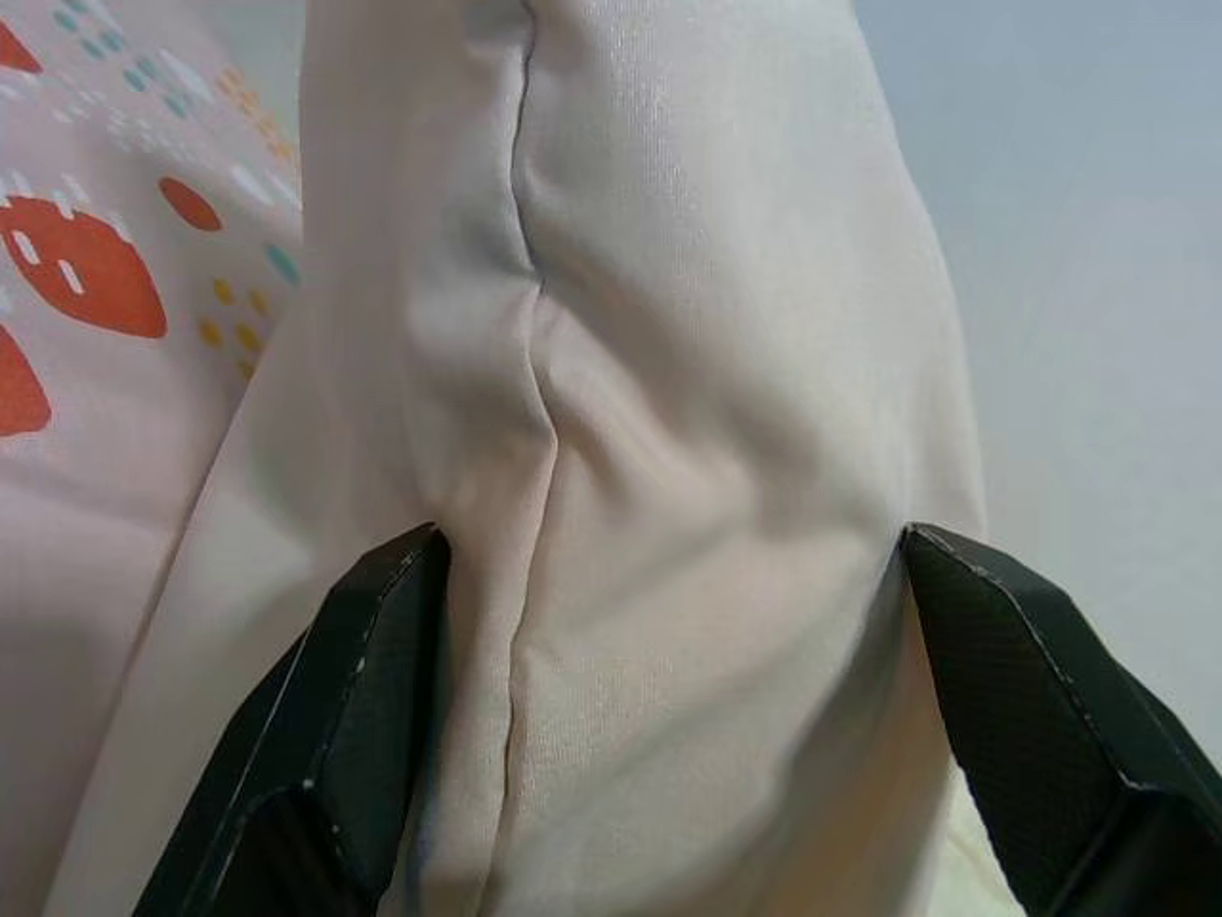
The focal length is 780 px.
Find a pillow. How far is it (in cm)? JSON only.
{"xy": [625, 329], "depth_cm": 8.5}
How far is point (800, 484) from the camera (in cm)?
9.6
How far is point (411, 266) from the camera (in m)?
0.09
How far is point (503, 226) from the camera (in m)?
0.08
